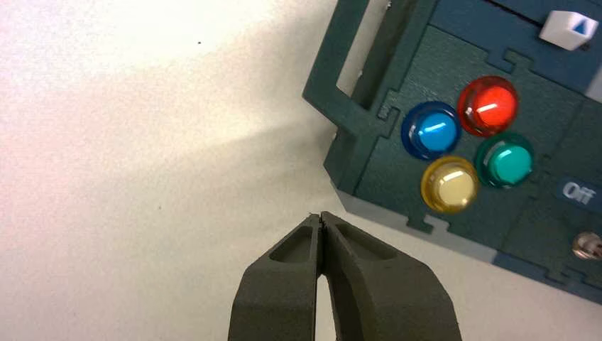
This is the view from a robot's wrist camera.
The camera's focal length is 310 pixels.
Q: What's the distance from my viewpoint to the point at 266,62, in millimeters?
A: 245 millimeters
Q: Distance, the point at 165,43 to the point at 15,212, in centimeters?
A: 19.6 centimeters
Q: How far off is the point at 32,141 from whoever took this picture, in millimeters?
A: 251 millimeters
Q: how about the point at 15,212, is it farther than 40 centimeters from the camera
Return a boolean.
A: false
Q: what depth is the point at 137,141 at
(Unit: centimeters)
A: 25.4 centimeters
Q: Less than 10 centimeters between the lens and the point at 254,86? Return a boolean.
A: false
